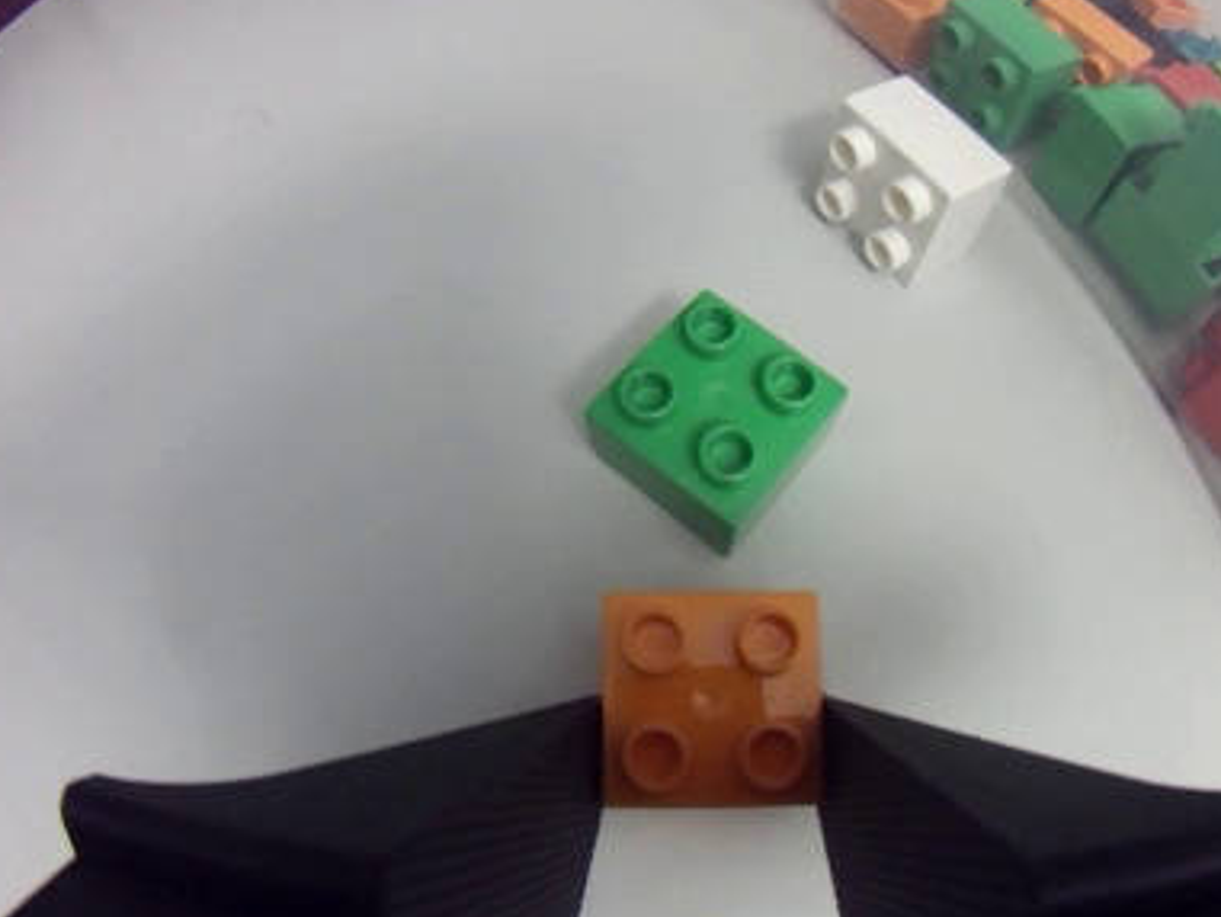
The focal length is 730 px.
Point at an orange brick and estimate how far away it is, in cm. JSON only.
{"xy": [709, 700], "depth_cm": 9.4}
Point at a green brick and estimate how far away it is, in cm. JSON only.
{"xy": [722, 415], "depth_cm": 11.6}
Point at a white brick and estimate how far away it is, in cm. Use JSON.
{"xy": [908, 174], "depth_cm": 12.4}
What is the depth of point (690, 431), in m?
0.115
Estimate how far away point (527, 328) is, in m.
0.140
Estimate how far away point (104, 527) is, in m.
0.122
